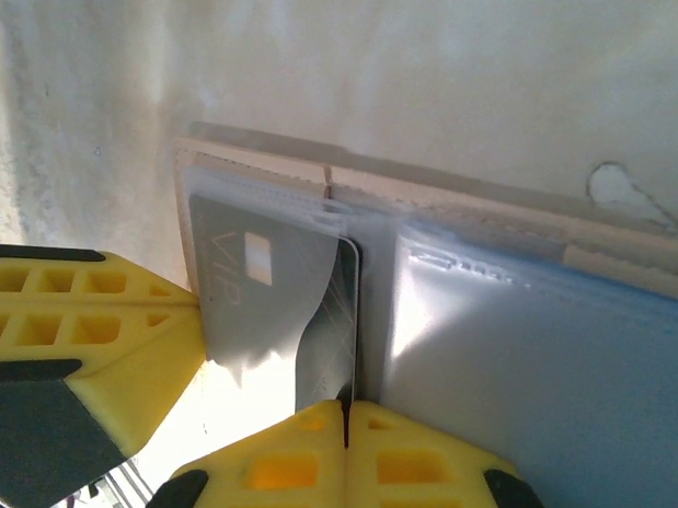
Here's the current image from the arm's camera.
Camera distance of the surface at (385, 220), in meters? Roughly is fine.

0.08 meters

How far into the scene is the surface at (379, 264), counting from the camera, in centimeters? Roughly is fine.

8 centimeters

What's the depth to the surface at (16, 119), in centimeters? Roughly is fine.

25 centimeters

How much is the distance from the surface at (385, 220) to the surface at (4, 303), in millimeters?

98 millimeters

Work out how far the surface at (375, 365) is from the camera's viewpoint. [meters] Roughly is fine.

0.09 meters

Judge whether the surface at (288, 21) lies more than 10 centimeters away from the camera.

no

